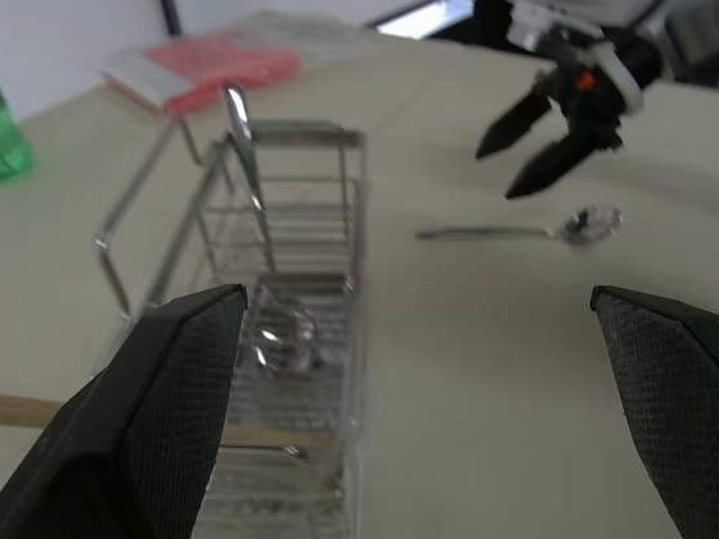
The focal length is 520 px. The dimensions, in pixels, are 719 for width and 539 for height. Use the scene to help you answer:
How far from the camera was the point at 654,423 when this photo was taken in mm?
81

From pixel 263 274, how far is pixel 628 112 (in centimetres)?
28.5

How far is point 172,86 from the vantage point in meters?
0.650

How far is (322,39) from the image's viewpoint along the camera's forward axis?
806 millimetres

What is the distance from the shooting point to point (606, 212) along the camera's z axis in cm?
45.0

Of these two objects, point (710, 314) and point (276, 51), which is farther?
point (276, 51)

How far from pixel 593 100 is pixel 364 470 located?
0.297m

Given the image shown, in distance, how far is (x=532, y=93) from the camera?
0.431m

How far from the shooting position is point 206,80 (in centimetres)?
65.9

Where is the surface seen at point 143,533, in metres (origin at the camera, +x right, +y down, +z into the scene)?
(-0.026, 0.032, 0.063)

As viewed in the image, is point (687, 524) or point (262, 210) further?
point (262, 210)

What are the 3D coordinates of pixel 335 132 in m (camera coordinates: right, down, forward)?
(-0.014, -0.079, 0.297)

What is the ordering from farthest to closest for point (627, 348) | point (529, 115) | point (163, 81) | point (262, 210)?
point (163, 81) > point (529, 115) > point (262, 210) > point (627, 348)

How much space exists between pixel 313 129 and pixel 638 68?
248 millimetres

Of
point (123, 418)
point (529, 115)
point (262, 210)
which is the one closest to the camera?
point (123, 418)

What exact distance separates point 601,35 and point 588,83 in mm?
46

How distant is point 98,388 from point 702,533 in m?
0.081

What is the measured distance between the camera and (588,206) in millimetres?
457

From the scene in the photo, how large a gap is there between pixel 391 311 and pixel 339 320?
0.045 metres

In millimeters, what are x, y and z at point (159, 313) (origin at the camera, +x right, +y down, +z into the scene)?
(-30, 6, 79)

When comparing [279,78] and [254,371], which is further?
[279,78]

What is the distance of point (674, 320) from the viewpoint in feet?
0.247

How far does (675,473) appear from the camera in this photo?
7.5 cm
